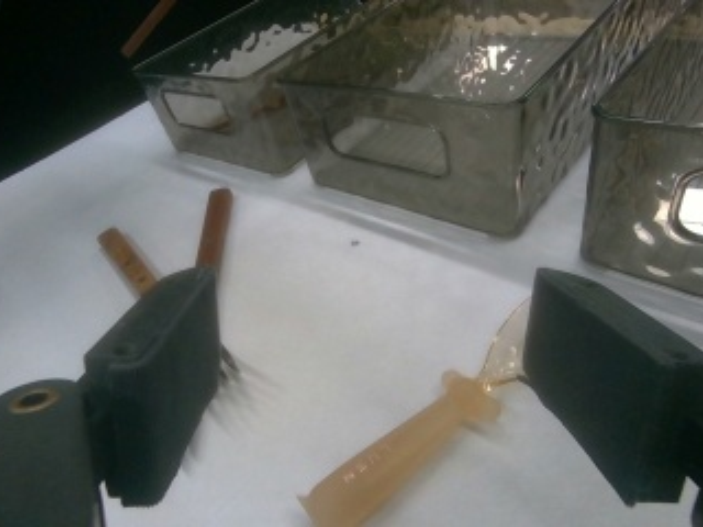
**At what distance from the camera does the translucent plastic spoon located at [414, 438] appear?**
17.5 centimetres

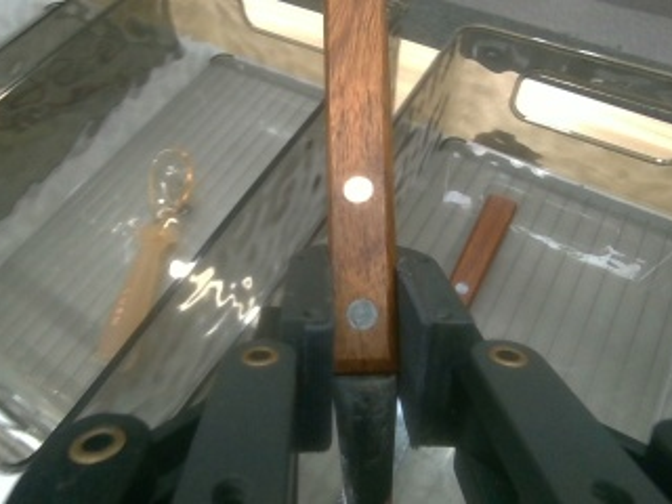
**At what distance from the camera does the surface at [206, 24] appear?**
32.2 centimetres

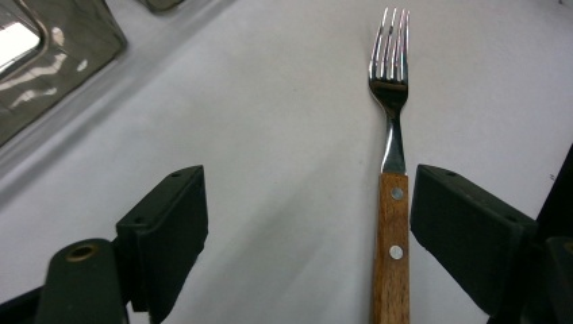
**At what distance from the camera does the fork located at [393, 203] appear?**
13.9 centimetres

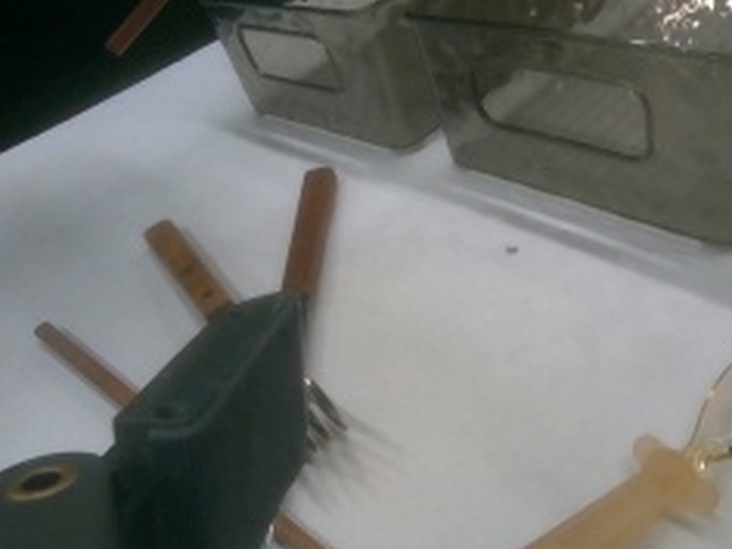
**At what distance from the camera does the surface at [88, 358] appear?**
30.4 centimetres

